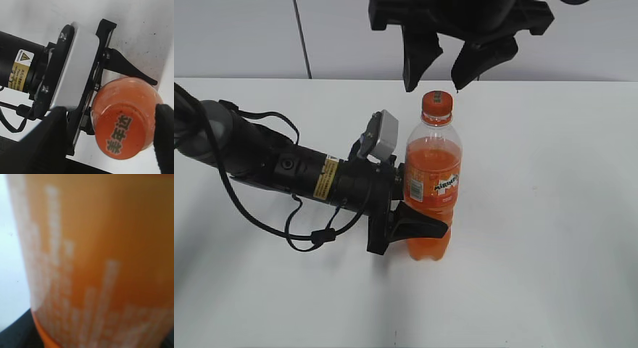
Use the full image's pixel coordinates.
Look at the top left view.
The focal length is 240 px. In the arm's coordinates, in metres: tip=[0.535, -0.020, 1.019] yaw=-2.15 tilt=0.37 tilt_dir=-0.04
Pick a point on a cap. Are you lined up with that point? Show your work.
Cap: pixel (124, 134)
Where the gripper would land: (120, 105)
Offset right in the image: about 0.003 m
Offset up in the image: about -0.018 m
Image right, in the arm's axes = (cos(yaw), sin(yaw)) = (cos(-2.15), sin(-2.15)) = (-0.547, -0.837)
Image up, in the arm's axes = (-sin(yaw), cos(yaw)) = (0.837, -0.547)
Move = offset right * image right + offset up * image up = 0.003 * (-0.547, -0.837) + (-0.018) * (0.837, -0.547) = (-0.017, 0.007) m
Goal = tip + move = (0.535, -0.020) + (-0.017, 0.007) = (0.518, -0.013) m
Distance to move = sqrt((-0.017)^2 + 0.007^2) = 0.018 m
Lined up (within 0.02 m)? 0.018 < 0.02, so yes
